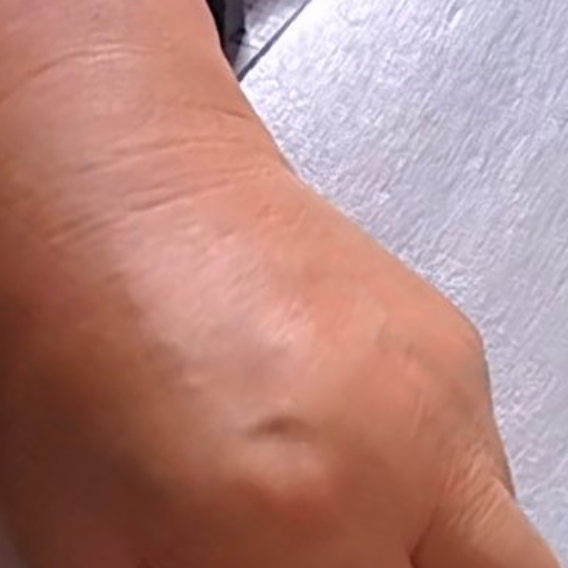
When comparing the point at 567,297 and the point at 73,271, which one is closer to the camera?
the point at 73,271

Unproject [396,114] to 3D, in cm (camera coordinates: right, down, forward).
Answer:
(2.8, -4.1, 24.2)

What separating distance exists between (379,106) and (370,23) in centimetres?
2.8

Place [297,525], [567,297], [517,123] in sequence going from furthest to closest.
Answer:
[517,123] > [567,297] > [297,525]

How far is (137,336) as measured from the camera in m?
0.137

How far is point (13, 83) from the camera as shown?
16.8 cm

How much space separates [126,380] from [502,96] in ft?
0.477

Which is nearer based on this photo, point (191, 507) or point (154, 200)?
point (191, 507)

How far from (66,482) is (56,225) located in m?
0.037

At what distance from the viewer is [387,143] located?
24.0cm

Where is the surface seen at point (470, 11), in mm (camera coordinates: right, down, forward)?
(49, -71, 257)

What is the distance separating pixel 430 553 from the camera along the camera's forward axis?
130 millimetres

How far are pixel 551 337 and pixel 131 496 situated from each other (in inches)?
4.44

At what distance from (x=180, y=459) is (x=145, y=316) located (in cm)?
2.2

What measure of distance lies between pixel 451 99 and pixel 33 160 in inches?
4.76

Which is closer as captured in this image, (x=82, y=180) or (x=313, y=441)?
(x=313, y=441)

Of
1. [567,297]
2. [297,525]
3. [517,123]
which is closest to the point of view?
[297,525]

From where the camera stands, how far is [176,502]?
12.7 cm

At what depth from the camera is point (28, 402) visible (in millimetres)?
144

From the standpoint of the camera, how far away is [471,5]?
25.8 cm

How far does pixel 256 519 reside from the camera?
0.123m

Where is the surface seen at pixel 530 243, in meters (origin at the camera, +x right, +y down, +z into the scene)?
(0.057, -0.009, 0.223)

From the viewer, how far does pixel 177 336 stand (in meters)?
0.136
